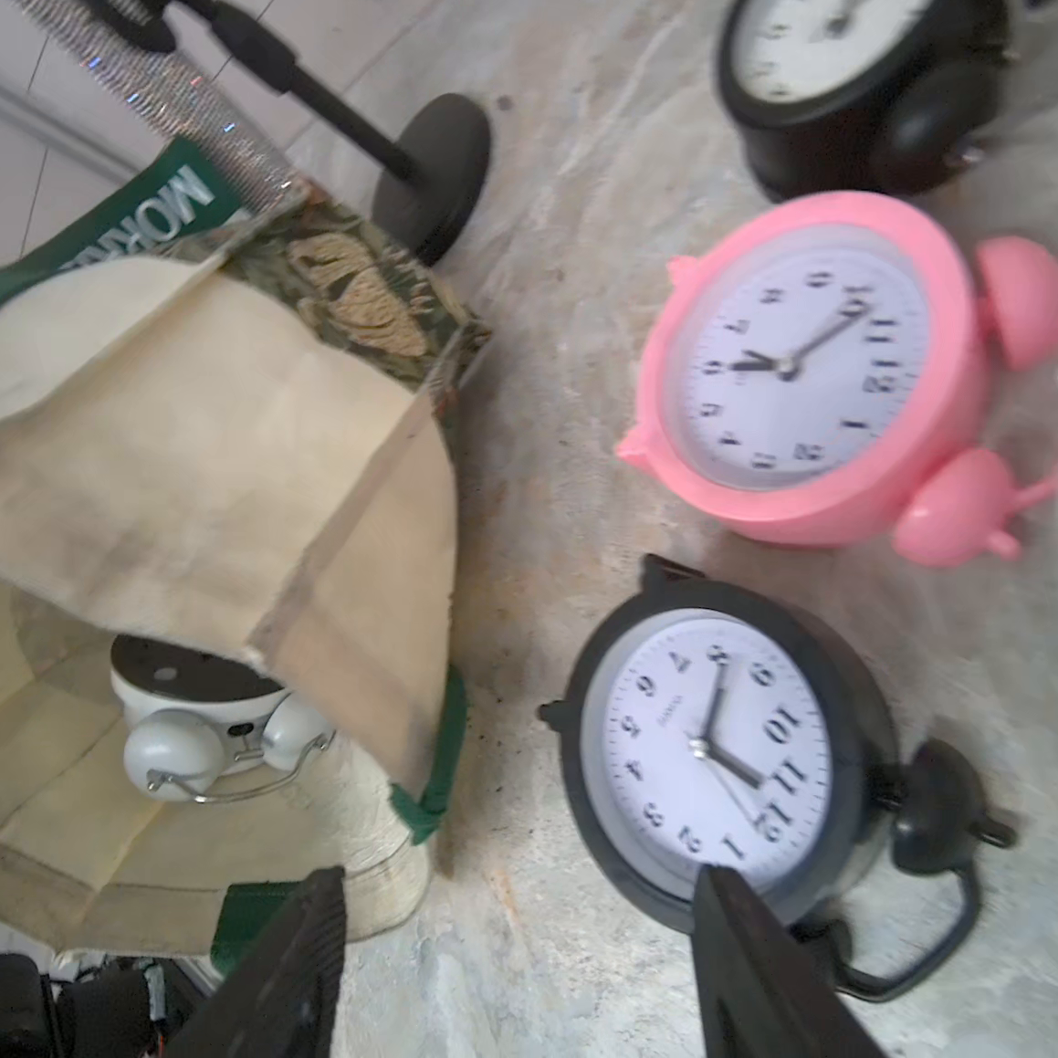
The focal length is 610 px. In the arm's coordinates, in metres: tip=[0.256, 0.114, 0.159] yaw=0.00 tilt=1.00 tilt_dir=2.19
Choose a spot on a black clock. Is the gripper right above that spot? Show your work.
Black clock: pixel (721, 717)
Going straight down, the gripper lands at: (788, 821)
Gap right in the picture ≈ -0.017 m
Gap up in the picture ≈ 0.026 m
Picture right, in the arm's axes = (cos(yaw), sin(yaw)) = (cos(0.00), sin(0.00)) = (1.000, 0.000)
Picture up, in the arm's axes = (-sin(yaw), cos(yaw)) = (0.000, 1.000)
Move = gap right × picture right + gap up × picture up = -0.017 × (1.000, 0.000) + 0.026 × (0.000, 1.000) = (-0.017, 0.026) m
New position = tip + move = (0.256, 0.114) + (-0.017, 0.026) = (0.239, 0.140) m
Length of the move = √((-0.017)² + 0.026²) = 0.031 m
Lined up (within 0.02 m)? 0.031 ≥ 0.02, so no
